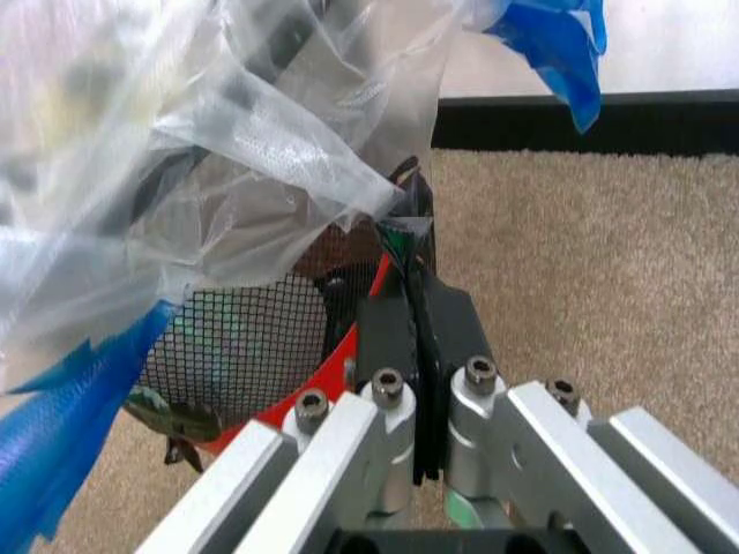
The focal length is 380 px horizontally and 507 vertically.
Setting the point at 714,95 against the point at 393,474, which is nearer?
the point at 393,474

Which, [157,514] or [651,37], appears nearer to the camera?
[651,37]

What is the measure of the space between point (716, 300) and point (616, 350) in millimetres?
78

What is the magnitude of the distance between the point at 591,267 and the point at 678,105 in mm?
130

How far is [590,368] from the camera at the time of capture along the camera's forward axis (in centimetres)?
29.9

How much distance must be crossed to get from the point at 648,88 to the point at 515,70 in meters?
0.12

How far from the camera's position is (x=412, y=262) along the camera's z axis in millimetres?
124

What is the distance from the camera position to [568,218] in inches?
14.47

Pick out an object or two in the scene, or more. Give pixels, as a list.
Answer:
- bag [231,128]
- bin [248,335]

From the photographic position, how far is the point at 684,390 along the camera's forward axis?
269 mm

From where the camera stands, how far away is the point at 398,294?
0.12 m

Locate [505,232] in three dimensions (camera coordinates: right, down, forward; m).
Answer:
(0.144, -0.036, 0.388)

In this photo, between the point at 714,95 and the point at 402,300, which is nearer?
the point at 402,300

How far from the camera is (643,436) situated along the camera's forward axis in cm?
7.0

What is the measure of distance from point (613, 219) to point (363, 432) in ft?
1.21

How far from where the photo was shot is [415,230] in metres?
0.12

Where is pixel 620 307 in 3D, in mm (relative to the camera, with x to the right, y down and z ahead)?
(214, 18, 312)

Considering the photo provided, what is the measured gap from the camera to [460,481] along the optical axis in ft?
0.30
